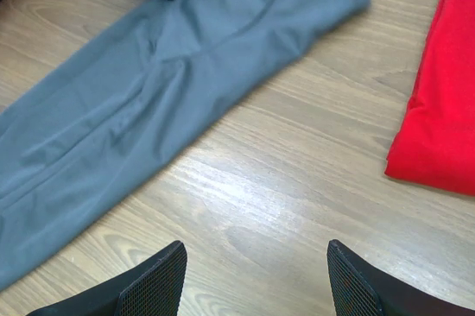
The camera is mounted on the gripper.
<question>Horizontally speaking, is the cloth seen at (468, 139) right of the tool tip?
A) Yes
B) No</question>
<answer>A</answer>
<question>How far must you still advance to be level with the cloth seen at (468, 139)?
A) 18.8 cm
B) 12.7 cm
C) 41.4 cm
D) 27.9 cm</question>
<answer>B</answer>
